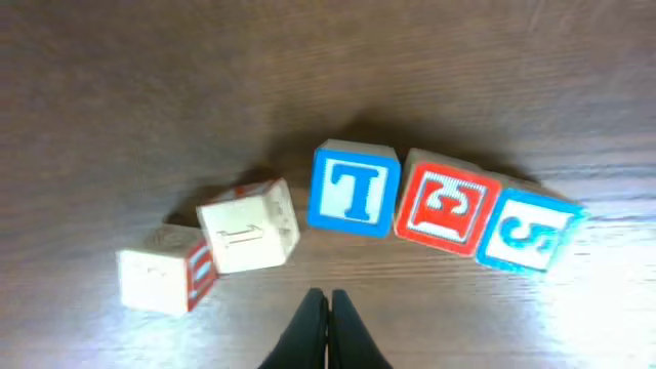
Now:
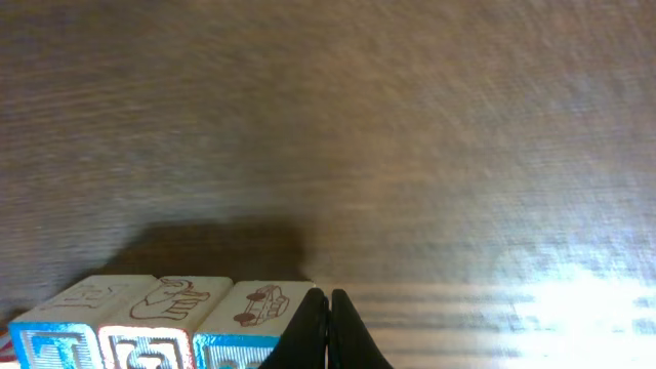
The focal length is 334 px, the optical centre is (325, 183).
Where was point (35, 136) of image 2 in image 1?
[240, 26]
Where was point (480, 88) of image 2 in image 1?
out of view
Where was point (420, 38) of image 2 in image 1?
out of view
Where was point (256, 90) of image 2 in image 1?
out of view
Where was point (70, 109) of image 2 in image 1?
out of view
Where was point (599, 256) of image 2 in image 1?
out of view
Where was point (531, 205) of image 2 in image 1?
out of view
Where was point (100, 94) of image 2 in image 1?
out of view
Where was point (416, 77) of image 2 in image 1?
out of view
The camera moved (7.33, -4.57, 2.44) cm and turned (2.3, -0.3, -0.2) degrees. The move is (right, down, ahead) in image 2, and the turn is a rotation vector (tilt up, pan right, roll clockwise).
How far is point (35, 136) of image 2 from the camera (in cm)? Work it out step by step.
Same point in image 1: (240, 26)
Lens distortion: small
Without the rotation = (240, 26) rotated by (-2.3, 0.3, 0.2) degrees = (244, 42)
Shift in x = 244 - 35 = 209 px
Pixels from centre = 244 - 325 = -81 px
Depth = (focal length * move right - pixels from centre * move ahead) / shift = (334 * 7.33 - (-81) * 2.44) / 209 = (2448.22 - (-197.64)) / 209 = 2645.86 / 209 = 12.7 cm
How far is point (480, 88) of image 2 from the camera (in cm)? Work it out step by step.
Same point in image 1: out of view, so can't triangulate
Depth by eye ≈ 9.7 cm
